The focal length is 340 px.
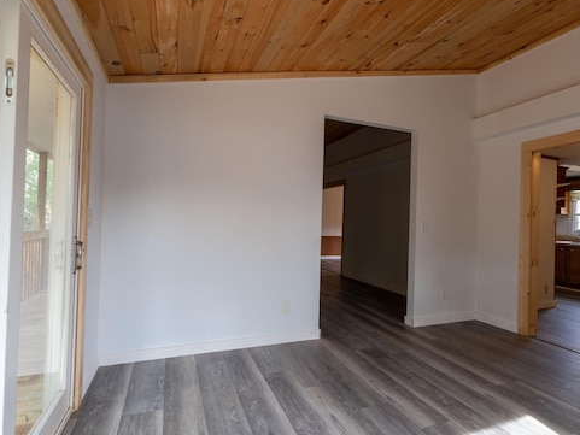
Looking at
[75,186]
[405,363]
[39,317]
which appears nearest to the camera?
[39,317]

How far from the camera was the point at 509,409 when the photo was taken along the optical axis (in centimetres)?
205

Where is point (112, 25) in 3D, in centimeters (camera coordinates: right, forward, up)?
(-106, 217, 116)

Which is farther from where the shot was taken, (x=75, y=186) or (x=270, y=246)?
(x=270, y=246)

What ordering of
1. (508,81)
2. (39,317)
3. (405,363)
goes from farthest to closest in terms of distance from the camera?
(508,81) > (405,363) > (39,317)

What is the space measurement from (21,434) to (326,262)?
8.68 meters

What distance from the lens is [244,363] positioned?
9.33 feet

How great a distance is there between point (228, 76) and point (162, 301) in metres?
2.06

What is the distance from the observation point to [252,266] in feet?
10.5

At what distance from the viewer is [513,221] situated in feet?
11.7

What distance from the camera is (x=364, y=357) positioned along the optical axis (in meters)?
2.94

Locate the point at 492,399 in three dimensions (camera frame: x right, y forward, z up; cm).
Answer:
(137, 217, -123)

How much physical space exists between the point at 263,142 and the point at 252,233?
85 centimetres

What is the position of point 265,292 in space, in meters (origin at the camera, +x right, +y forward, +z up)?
(-0.21, 3.25, -0.71)

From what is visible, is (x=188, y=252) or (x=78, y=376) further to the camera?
(x=188, y=252)

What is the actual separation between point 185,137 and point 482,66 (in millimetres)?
3462

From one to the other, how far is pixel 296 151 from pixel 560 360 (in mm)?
3034

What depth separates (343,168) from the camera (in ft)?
22.5

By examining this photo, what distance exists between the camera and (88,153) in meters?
2.31

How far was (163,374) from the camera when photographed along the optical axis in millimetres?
2683

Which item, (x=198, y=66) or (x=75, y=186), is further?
(x=198, y=66)

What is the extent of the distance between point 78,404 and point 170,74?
98.8 inches

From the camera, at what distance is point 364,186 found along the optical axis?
6.71 meters
